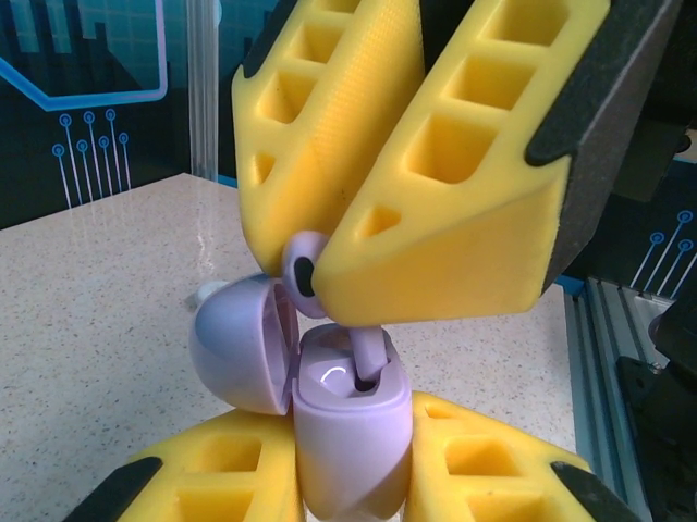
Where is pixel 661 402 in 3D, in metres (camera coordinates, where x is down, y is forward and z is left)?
(0.126, 0.371, -0.277)

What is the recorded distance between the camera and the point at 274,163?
7.4 cm

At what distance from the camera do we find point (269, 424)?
0.075 meters

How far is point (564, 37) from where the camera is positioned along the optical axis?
5.7cm

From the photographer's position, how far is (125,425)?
1.055 feet

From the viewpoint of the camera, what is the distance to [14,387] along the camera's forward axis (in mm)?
337

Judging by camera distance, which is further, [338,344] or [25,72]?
[25,72]

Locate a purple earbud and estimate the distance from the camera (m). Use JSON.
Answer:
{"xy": [303, 264], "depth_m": 0.070}

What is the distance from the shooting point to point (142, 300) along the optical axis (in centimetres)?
45.8

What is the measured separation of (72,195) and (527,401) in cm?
66.7

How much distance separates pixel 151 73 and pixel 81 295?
427 millimetres

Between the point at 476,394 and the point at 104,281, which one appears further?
the point at 104,281

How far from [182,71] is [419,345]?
64.0 cm

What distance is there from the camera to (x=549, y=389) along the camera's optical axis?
1.384 ft

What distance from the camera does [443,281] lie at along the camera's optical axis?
0.065m

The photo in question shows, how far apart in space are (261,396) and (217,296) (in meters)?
0.019

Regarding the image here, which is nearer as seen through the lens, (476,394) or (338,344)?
(338,344)

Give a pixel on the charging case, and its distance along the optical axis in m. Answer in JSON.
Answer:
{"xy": [351, 430], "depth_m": 0.065}

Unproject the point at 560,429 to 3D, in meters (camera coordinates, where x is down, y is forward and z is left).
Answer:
(0.152, 0.377, -0.190)
